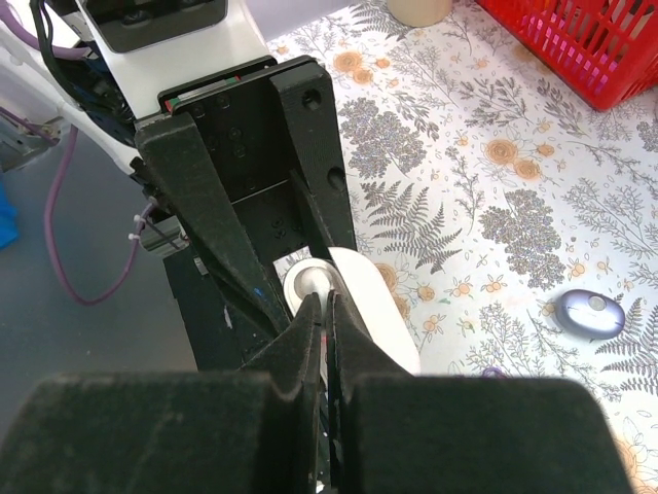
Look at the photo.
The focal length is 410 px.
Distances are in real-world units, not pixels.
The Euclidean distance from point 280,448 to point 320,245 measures 13.1 cm.
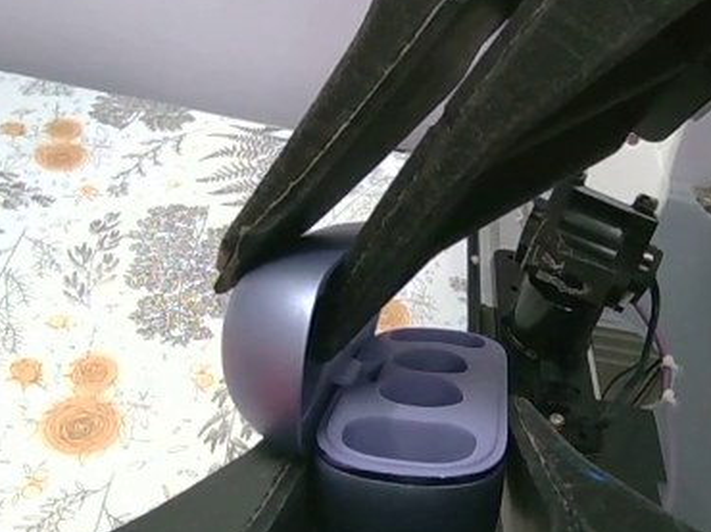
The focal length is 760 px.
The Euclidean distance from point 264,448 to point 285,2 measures 65.4 cm.
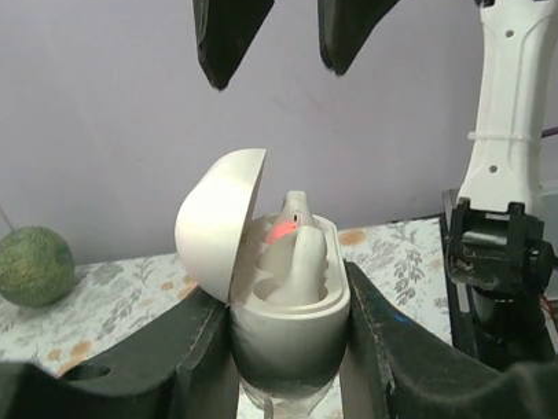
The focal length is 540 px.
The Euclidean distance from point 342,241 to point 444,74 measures 26.5 cm.
